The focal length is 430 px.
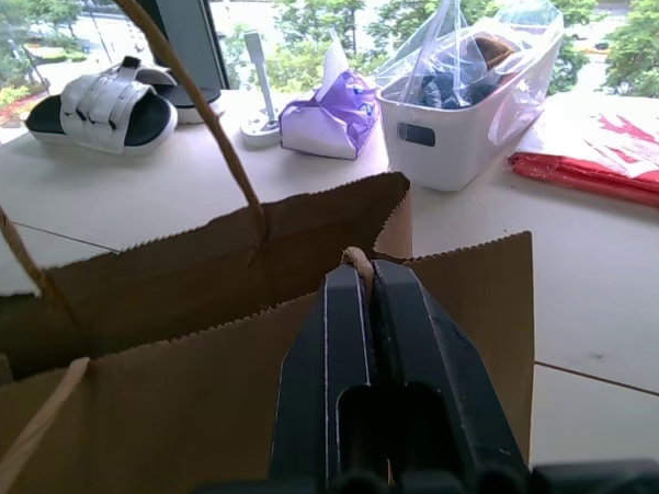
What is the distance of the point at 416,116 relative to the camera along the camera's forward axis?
15.39 inches

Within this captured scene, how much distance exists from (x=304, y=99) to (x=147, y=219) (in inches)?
8.69

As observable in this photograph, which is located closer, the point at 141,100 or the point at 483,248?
the point at 483,248

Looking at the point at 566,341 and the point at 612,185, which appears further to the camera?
the point at 612,185

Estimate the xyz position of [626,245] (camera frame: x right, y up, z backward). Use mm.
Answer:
(236, 1, -339)

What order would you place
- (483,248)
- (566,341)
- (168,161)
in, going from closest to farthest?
(483,248), (566,341), (168,161)

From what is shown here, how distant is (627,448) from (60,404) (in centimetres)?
25.9

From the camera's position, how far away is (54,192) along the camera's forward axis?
0.528 meters

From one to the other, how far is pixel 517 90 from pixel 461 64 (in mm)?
69

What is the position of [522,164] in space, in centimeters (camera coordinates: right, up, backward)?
(18.9, 8.0, -42.0)

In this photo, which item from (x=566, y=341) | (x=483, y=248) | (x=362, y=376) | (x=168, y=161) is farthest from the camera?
(x=168, y=161)

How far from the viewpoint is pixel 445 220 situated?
0.388 metres

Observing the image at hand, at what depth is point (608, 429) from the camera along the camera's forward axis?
0.755 feet

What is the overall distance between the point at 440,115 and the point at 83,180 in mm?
439

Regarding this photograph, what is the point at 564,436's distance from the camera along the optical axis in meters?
0.230

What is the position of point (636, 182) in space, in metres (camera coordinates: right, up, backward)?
(0.265, 0.056, -0.369)

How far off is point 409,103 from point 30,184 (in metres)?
0.487

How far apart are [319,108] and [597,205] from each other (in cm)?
29.8

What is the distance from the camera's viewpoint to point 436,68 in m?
0.415

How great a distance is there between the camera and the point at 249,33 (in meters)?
0.511

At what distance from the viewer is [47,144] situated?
2.132 ft

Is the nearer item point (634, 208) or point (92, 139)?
point (634, 208)

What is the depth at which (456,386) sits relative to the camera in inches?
2.44
